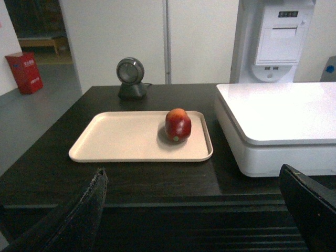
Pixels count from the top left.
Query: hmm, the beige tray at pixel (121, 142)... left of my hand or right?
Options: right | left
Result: left
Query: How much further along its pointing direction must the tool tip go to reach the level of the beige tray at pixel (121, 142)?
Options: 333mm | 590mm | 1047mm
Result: 333mm
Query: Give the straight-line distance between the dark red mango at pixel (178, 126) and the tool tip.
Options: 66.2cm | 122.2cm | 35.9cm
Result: 35.9cm
